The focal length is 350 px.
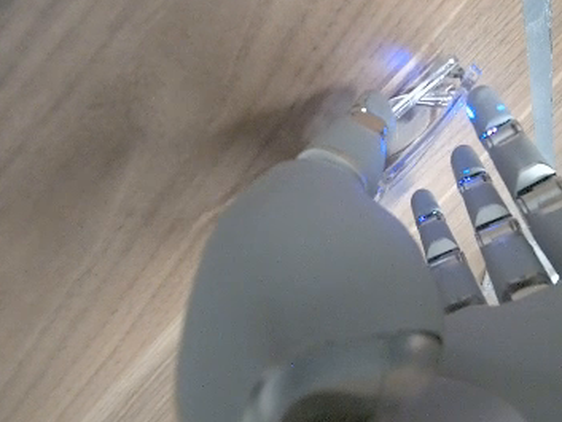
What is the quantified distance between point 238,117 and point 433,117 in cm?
10.5

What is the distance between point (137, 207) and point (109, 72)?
46 millimetres

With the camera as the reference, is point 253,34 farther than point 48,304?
No

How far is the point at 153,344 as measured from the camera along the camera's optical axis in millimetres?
194

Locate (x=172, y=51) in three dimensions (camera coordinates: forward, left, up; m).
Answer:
(0.119, 0.030, 0.044)

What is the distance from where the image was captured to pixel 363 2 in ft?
0.423

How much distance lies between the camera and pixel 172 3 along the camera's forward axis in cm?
11.2

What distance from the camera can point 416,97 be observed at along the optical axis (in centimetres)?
16.5

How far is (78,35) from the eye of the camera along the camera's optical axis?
110 mm

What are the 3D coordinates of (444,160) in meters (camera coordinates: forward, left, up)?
(0.206, -0.103, 0.030)

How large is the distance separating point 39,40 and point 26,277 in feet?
0.249

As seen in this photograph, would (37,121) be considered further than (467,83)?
No

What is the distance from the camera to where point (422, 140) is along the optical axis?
186 millimetres

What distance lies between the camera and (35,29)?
0.107 m

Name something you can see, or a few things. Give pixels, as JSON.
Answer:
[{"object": "glasses", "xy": [416, 101]}]

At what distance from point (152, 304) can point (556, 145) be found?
316 mm

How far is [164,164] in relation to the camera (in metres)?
0.140

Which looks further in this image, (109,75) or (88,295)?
(88,295)
